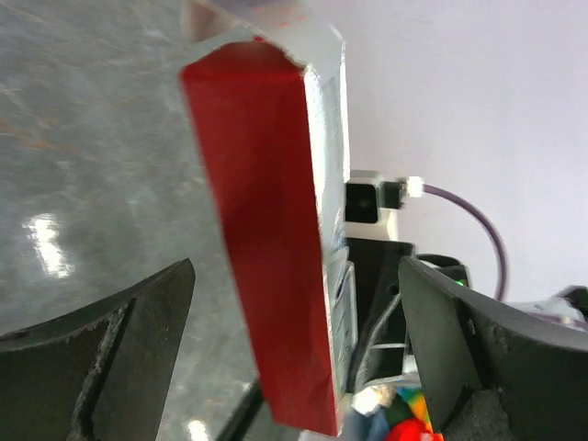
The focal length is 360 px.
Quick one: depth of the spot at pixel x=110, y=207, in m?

About 0.275 meters

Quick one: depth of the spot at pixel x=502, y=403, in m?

About 0.073 meters

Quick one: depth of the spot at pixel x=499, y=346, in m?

About 0.074 meters

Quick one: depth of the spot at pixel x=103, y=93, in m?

About 0.282 meters

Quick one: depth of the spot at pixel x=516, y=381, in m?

About 0.068 meters

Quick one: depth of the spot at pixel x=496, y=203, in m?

About 0.764 meters

